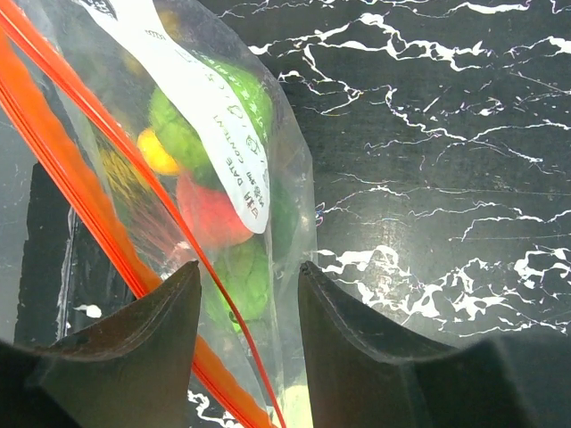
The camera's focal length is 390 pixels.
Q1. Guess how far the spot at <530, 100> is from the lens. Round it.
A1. ~34 centimetres

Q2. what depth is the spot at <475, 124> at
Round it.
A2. ~35 centimetres

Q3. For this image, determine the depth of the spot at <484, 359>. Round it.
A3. ~4 centimetres

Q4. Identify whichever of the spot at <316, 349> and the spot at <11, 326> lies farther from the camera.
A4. The spot at <11, 326>

